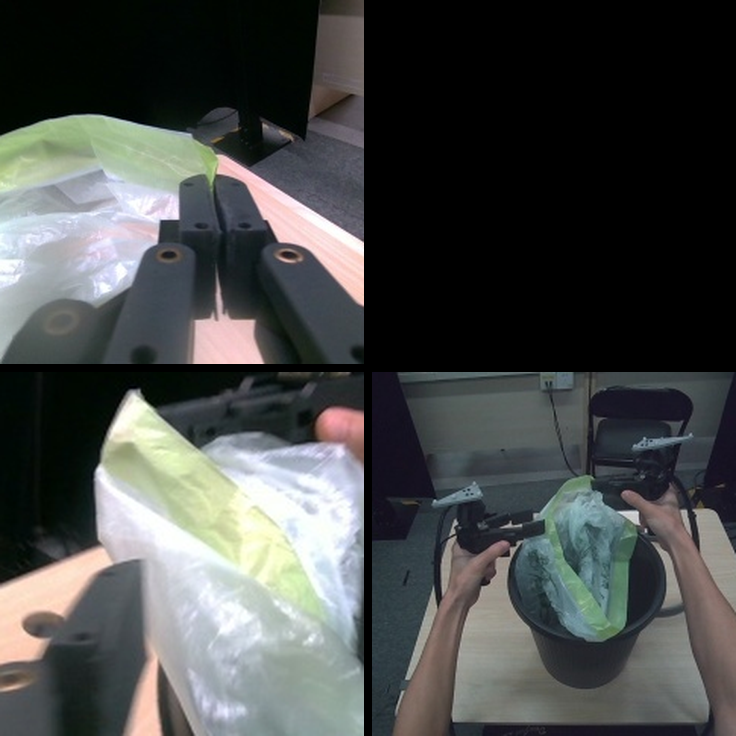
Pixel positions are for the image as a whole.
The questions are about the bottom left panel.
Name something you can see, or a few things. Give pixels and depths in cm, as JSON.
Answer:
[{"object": "bag", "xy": [258, 630], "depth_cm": 9.7}]

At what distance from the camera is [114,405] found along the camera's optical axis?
4.746ft

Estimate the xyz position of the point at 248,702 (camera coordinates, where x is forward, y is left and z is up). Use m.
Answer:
(0.094, -0.014, -0.031)

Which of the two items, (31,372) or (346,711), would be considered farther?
(31,372)

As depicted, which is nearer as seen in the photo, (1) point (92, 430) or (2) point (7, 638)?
(2) point (7, 638)

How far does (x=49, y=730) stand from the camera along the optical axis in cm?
5.8

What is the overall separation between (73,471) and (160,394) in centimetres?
43.0

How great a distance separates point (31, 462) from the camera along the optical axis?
1495mm

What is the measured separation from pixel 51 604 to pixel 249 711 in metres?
0.504

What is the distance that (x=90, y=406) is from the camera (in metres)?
1.490

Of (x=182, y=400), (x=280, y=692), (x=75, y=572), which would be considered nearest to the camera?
(x=280, y=692)

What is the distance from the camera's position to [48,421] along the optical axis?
149.1 cm

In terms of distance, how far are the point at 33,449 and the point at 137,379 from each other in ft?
1.293

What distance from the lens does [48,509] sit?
170.2 centimetres

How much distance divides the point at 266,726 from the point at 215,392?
1.267m

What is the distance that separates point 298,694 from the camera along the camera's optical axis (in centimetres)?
9.3

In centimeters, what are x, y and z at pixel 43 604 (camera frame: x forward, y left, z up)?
(56.4, 16.5, -6.2)

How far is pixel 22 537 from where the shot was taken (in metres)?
1.624
